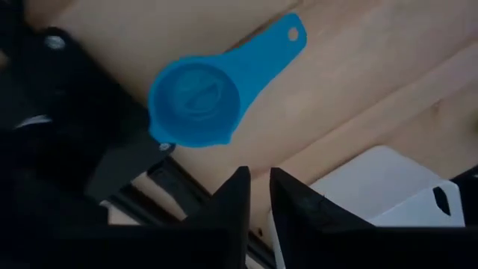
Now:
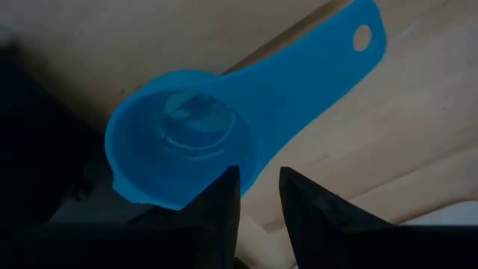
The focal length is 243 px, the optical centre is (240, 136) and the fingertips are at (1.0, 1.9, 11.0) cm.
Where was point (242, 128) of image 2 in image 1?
[229, 90]
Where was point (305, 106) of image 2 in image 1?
[265, 75]
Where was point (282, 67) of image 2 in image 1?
[251, 52]
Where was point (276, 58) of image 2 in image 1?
[248, 47]
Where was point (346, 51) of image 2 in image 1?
[285, 41]
